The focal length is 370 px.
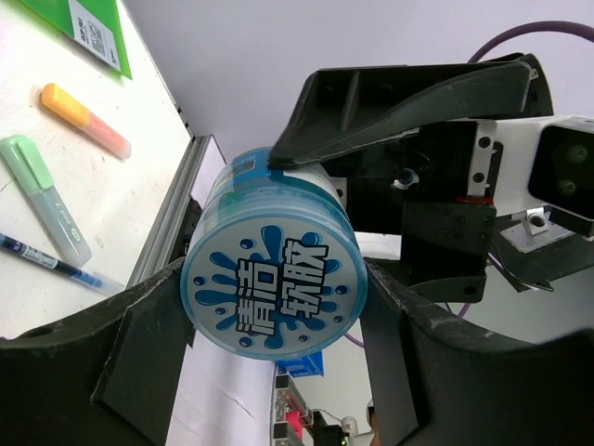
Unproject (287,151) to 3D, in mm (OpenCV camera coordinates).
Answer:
(-1, -28, 139)

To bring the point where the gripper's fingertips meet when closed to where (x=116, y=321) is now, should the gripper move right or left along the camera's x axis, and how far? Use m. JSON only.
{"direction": "left", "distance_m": 0.035}

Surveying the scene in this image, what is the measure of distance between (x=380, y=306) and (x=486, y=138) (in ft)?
0.443

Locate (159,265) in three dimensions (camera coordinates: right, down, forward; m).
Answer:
(-0.166, 0.049, 0.460)

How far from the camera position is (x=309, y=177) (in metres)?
0.138

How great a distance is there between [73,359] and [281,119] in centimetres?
68.3

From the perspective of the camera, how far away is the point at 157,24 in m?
0.578

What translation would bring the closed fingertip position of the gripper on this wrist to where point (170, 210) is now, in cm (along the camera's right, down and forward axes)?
(-16.6, -4.0, 37.1)

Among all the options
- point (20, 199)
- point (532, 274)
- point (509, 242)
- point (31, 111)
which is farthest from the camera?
point (509, 242)

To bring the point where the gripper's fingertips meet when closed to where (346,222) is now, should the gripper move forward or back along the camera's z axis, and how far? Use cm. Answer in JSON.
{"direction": "back", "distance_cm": 2.3}

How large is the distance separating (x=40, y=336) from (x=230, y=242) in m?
0.054

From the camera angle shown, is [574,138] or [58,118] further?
[58,118]

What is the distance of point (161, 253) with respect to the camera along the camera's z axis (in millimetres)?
475

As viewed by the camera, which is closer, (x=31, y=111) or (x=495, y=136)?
(x=495, y=136)

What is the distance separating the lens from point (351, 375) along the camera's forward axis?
1642 mm

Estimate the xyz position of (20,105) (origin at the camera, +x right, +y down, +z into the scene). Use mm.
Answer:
(-229, -103, 306)

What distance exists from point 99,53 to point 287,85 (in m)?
0.331

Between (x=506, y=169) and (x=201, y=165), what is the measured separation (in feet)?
1.761

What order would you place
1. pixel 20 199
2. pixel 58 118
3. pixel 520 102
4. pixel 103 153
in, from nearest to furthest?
pixel 520 102
pixel 20 199
pixel 58 118
pixel 103 153

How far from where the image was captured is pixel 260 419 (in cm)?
73.0

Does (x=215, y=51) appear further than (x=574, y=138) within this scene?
Yes

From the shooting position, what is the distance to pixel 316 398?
1.583 m

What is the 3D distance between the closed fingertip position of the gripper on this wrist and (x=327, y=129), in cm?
6.2

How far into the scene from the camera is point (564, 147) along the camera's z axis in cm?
18.1

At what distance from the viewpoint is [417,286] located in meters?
0.210

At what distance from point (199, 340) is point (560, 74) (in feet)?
2.291

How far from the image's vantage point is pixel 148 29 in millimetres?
581
